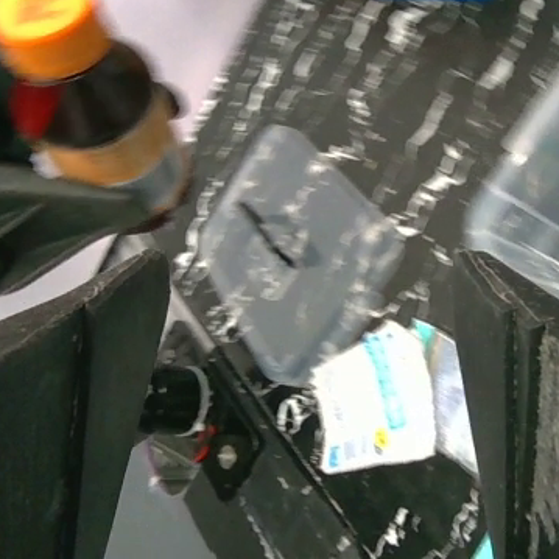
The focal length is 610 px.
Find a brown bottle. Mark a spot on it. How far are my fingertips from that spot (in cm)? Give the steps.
Where the fingertips would meet: pixel (308, 260), depth: about 14.9 cm
Brown bottle: pixel (89, 106), depth: about 18.0 cm
Ahead = object depth - fingertip depth = 18.0 - 14.9 = 3.1 cm
Right of the fingertips: about -6.6 cm
Down from the fingertips: about -4.2 cm
Straight-line distance = sqrt(ahead^2 + right^2 + down^2) = sqrt(3.1^2 + (-6.6)^2 + (-4.2)^2) = 8.4 cm
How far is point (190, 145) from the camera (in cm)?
76.7
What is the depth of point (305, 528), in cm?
47.5
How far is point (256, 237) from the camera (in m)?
0.62
